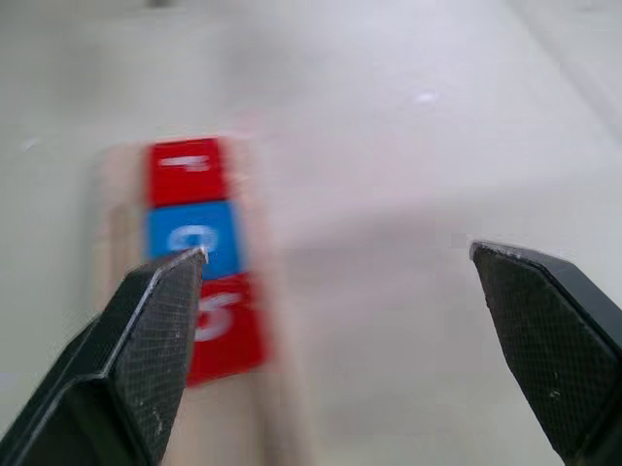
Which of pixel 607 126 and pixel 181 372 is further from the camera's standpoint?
pixel 607 126

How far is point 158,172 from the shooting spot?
0.157m

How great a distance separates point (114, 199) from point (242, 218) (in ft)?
0.175

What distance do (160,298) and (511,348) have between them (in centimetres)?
7.5

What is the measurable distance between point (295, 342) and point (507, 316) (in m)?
0.068

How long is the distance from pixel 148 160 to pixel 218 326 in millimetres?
81

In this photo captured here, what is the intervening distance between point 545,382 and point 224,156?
0.137 meters

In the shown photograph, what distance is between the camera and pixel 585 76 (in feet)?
0.671

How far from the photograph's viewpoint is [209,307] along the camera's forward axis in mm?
130

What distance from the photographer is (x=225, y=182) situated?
0.158 meters

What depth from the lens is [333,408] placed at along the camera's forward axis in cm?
11.8

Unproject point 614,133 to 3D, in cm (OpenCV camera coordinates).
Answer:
(15.1, -4.8, 18.5)

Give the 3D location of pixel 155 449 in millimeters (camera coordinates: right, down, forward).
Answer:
(-26, 38, 65)

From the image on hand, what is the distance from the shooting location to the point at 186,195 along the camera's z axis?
0.500 feet

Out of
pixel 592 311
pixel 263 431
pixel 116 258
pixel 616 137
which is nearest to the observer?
pixel 592 311

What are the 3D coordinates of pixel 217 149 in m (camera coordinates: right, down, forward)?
(-0.039, -0.035, 0.165)

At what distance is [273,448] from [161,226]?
8.6 cm

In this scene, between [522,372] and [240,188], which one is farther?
[240,188]

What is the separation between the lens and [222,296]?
13.2 cm

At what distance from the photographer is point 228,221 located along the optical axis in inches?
5.85

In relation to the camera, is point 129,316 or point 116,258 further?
point 116,258

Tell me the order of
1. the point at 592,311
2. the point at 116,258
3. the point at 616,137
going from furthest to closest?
the point at 616,137, the point at 116,258, the point at 592,311

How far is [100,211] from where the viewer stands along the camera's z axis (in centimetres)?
15.1
